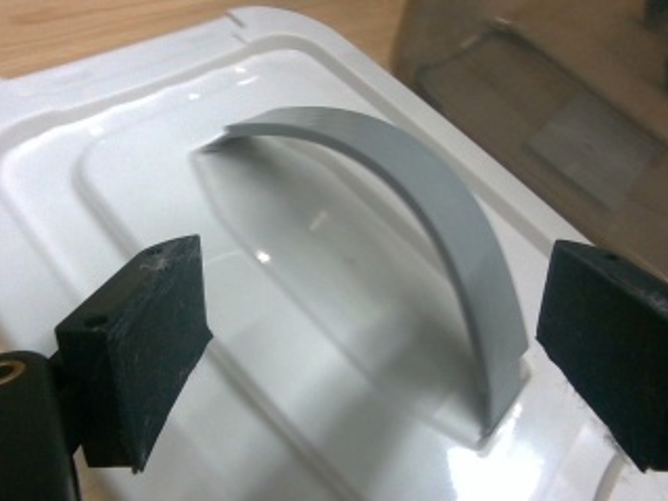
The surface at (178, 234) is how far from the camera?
Approximately 14.5 cm

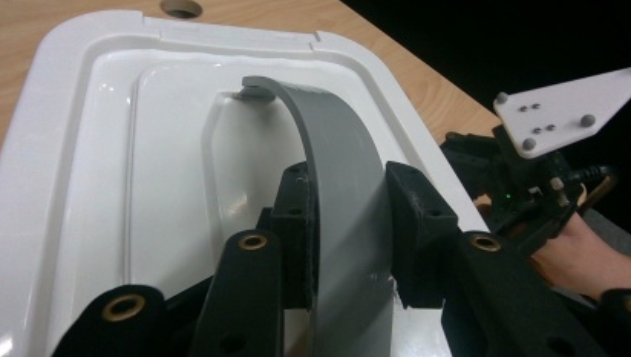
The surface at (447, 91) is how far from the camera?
Approximately 46.9 cm

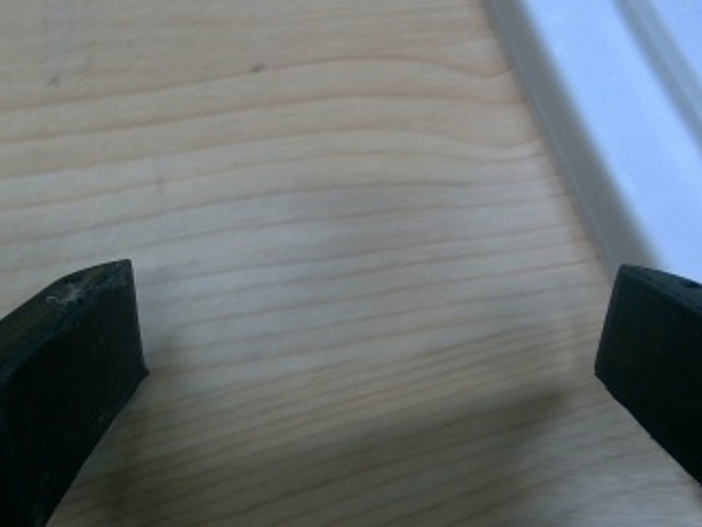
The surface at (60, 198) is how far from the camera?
Approximately 11.2 cm

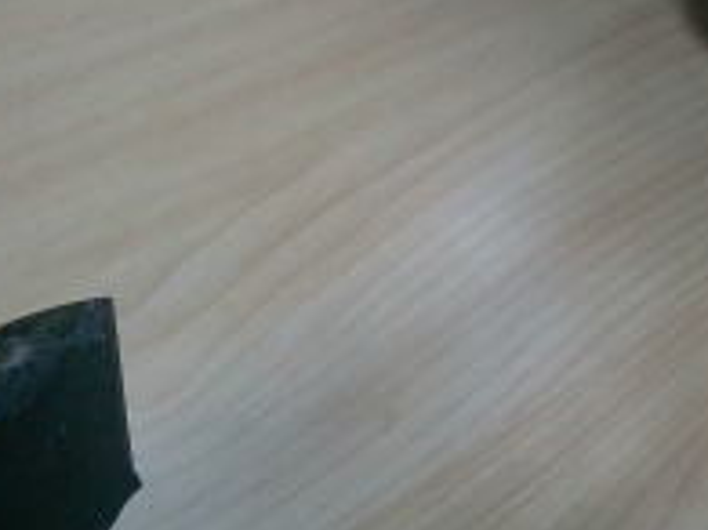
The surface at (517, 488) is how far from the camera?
Approximately 16.6 cm

